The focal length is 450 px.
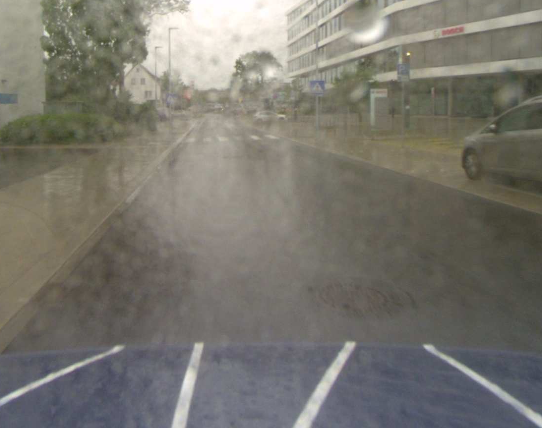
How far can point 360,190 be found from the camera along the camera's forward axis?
9353mm

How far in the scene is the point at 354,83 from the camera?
45916 mm

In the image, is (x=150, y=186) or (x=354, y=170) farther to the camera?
(x=354, y=170)

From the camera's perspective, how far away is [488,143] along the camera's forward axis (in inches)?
361

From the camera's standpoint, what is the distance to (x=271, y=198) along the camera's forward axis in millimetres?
8683

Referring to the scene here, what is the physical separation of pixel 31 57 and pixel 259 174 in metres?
27.6

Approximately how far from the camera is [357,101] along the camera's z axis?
46.5 metres

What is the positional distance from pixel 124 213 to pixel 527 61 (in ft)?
151

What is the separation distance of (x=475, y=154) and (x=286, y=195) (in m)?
3.89

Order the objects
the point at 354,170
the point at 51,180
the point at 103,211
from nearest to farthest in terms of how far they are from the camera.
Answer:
the point at 103,211 < the point at 51,180 < the point at 354,170

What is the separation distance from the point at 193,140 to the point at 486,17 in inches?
1380

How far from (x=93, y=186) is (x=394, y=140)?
15.3 meters

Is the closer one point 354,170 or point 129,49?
point 354,170

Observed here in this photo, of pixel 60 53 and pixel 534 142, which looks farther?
pixel 60 53

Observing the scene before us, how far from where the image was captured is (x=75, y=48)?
27.4 metres

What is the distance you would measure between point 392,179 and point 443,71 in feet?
149

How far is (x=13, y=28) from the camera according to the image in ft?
87.2

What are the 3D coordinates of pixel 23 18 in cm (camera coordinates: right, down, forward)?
(-1804, -1384, 2798)

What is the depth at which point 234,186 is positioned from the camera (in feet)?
32.9

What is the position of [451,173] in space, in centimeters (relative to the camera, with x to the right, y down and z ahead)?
(407, -104, 1133)

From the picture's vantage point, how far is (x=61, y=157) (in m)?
21.6

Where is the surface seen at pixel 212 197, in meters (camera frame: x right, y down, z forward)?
(-1.22, -0.35, 8.76)

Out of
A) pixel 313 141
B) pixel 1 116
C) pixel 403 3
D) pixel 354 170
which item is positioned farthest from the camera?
pixel 403 3
